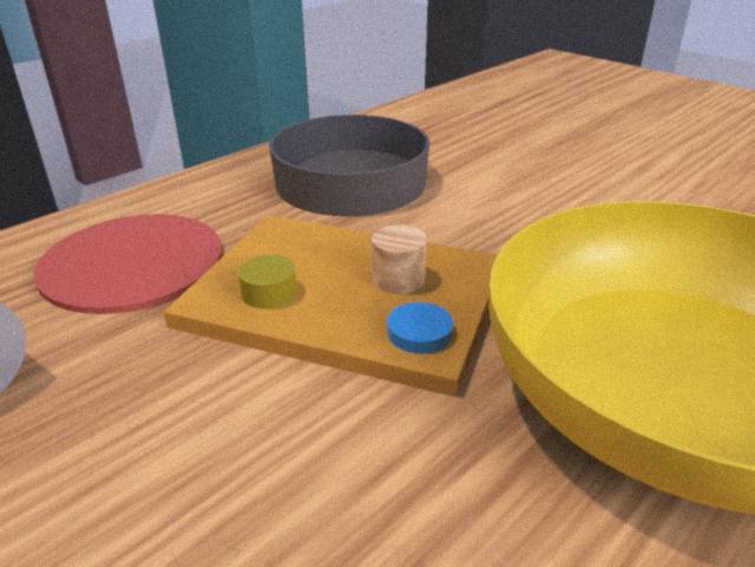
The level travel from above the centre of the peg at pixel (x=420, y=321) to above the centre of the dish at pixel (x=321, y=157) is 18.9 centimetres.
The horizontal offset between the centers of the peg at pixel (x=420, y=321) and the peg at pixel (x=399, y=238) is 4.5 centimetres.
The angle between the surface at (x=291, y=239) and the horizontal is 0 deg.
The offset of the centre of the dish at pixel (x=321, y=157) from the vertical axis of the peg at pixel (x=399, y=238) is 14.3 centimetres.
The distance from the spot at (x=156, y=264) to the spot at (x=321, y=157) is 17.0 centimetres.
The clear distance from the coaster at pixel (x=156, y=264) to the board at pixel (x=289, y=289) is 0.5 centimetres.
